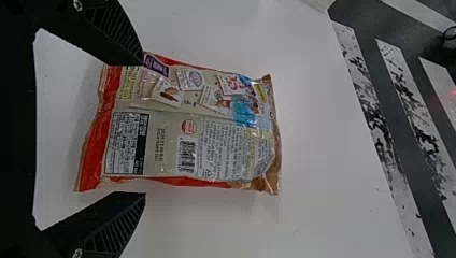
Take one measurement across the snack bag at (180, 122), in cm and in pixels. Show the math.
Actual span: about 19.6 cm
Edge pixels: (94, 121), (276, 124)
Apparent span = sqrt((276 - 94)^2 + (124 - 121)^2) = 182 px
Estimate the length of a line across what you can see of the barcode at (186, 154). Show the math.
Actual span: about 3.0 cm
Edge pixels: (186, 141), (186, 172)
Apparent span = 172 - 141 = 31 px
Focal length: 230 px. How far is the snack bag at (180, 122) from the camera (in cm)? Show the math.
Distance from the camera = focal length * actual span / apparent span = 230 * 19.6 / 182 = 24.8 cm
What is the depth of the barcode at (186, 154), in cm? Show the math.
Distance from the camera = focal length * actual span / apparent span = 230 * 3.0 / 31 = 22.3 cm
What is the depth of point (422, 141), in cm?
196.4
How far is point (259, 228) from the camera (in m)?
0.28
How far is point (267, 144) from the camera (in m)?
0.26
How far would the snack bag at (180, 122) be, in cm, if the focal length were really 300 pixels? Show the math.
Distance from the camera = focal length * actual span / apparent span = 300 * 19.6 / 182 = 32.3 cm
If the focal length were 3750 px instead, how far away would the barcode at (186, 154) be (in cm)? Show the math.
Distance from the camera = focal length * actual span / apparent span = 3750 * 3.0 / 31 = 362.9 cm
